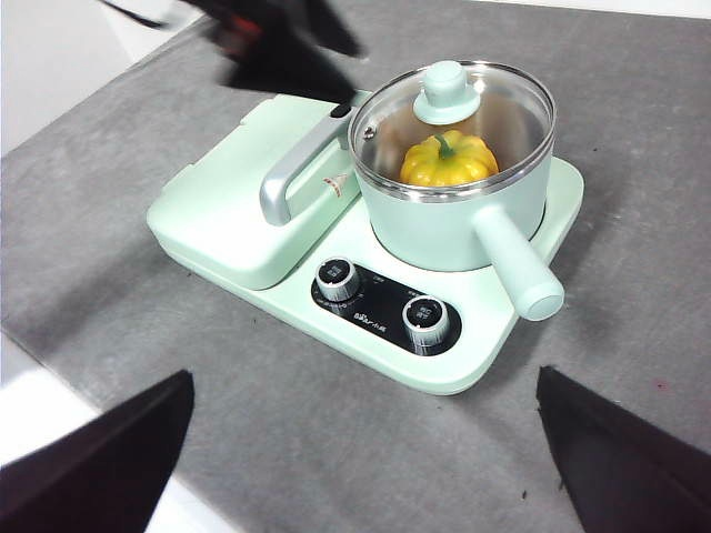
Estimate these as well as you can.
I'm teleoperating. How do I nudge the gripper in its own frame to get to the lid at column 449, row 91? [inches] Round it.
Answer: 2 inches right; 2 inches up; 10 inches forward
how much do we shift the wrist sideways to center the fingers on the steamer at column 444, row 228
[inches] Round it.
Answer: 2 inches right
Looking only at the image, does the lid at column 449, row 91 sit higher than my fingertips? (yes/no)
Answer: Yes
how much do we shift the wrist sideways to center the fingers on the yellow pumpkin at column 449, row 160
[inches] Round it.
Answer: 3 inches right
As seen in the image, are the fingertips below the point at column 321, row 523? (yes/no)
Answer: No
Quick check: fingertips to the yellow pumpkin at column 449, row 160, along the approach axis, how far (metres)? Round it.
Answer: About 0.31 metres
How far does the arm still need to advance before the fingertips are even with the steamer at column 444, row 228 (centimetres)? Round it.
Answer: About 25 centimetres
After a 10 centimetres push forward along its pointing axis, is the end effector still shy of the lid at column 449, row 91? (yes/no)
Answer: Yes
